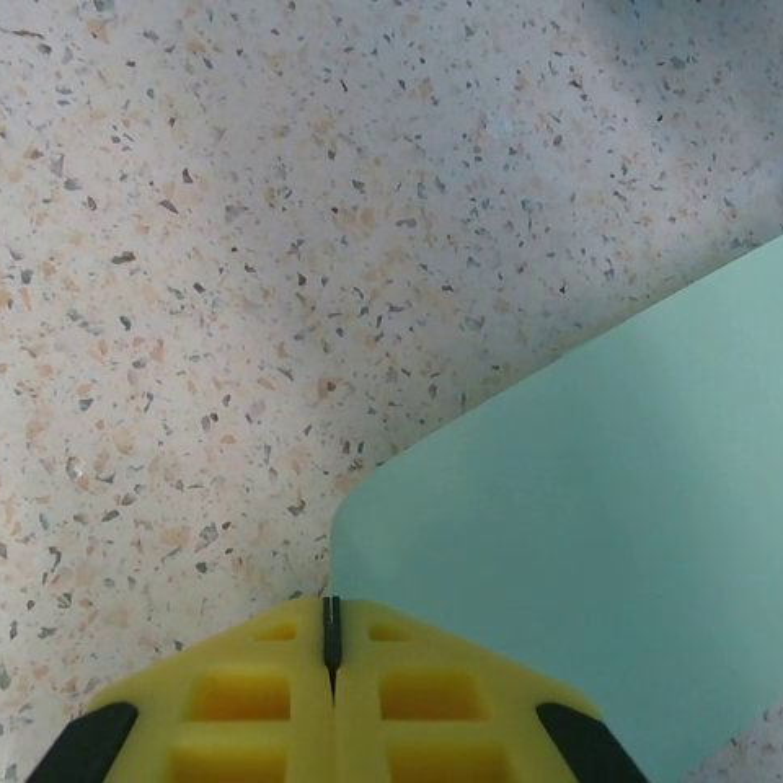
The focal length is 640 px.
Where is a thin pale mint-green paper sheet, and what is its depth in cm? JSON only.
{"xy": [625, 522], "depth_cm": 14.0}
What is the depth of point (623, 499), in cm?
14.0
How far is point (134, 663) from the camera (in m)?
0.113
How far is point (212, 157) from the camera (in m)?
0.132
